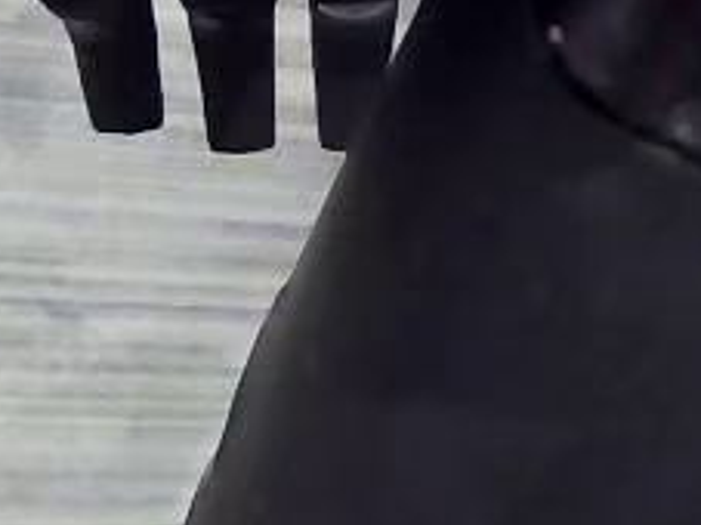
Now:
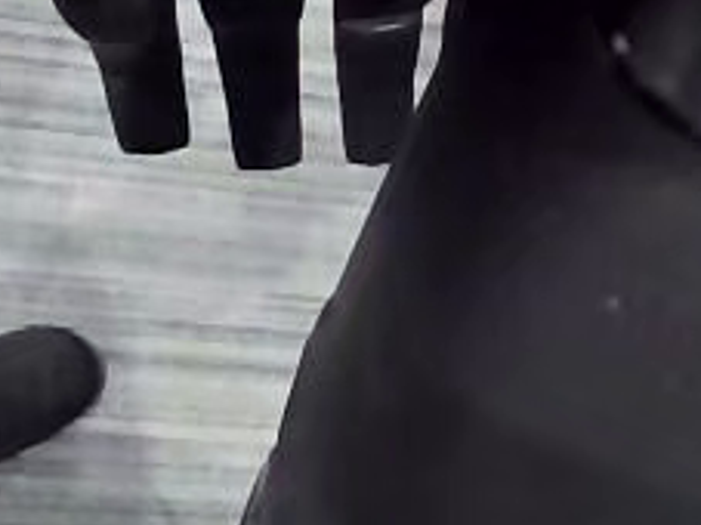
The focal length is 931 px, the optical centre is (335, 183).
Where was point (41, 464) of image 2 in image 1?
out of view
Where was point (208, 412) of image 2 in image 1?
out of view
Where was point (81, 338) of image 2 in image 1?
out of view
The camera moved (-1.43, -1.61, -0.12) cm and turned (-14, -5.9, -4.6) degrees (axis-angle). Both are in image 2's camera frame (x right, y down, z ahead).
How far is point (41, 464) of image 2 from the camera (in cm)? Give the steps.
Match in image 1: out of view, so can't triangulate
Depth ~ 59.4 cm
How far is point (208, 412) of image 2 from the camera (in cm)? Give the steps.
Match in image 1: out of view, so can't triangulate
Depth ~ 62.2 cm
